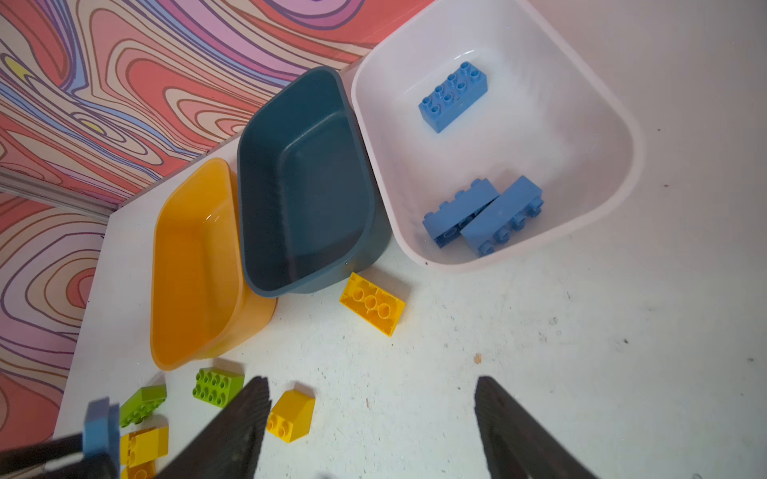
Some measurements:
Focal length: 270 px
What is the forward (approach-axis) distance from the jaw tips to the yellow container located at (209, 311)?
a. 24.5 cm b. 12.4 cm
a.
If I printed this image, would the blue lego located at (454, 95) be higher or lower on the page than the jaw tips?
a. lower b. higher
b.
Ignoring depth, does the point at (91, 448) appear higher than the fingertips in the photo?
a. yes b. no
b.
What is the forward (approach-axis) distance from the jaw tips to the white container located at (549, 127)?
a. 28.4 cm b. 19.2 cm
b.
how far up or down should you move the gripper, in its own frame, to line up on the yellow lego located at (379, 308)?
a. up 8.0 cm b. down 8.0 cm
b.
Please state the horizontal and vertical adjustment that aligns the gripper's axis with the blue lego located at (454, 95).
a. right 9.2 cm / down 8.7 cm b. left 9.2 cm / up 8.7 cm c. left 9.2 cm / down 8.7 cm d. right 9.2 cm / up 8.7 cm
d.
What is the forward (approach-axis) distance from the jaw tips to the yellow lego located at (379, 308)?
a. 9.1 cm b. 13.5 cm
b.
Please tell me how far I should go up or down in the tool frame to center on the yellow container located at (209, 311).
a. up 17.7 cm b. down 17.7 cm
b.
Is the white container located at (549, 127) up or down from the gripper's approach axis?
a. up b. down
a.
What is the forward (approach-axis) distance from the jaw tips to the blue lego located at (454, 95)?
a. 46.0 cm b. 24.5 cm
b.
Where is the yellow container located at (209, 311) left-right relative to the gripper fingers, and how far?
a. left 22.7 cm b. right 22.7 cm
a.
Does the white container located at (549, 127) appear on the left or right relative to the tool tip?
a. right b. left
a.
